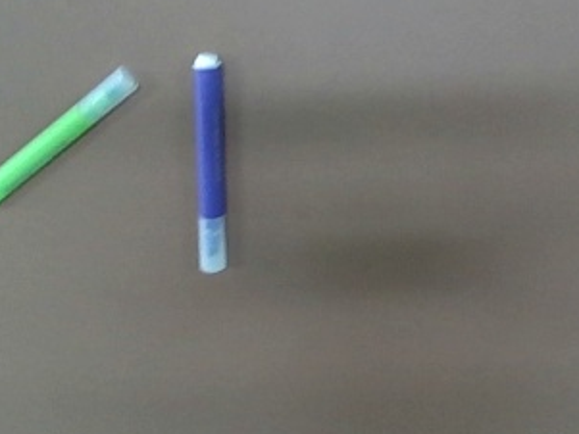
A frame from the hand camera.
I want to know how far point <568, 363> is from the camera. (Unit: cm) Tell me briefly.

Its depth is about 46.7 centimetres.

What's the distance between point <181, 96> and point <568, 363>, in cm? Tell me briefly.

That's roughly 29.3 centimetres.

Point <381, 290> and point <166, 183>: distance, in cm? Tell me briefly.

approx 14.8 centimetres

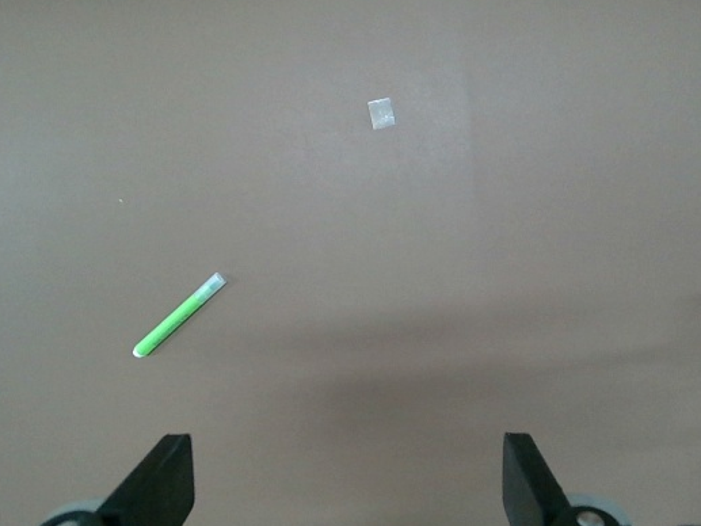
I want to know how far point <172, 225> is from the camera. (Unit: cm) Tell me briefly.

Its depth is about 59.2 centimetres.

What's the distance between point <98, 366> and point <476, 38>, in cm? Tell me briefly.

That's roughly 55.6 centimetres.

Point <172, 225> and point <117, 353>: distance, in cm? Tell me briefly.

approx 16.1 centimetres

